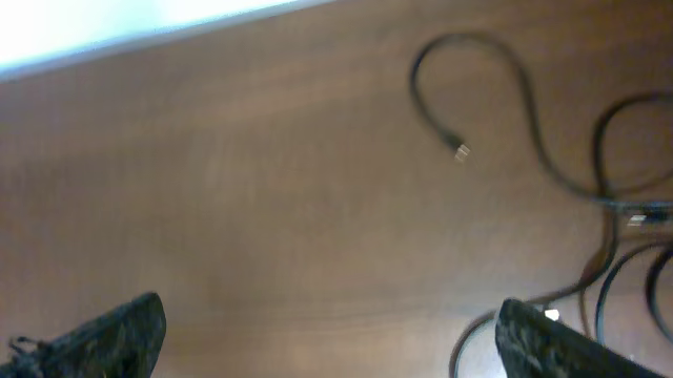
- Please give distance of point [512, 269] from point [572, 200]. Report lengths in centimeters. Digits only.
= 10
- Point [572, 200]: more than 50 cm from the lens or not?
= No.
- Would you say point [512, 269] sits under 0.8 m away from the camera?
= Yes.
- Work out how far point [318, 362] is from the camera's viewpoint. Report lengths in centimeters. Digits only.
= 40
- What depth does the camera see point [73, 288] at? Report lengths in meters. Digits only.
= 0.45
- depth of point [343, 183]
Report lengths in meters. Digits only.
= 0.42
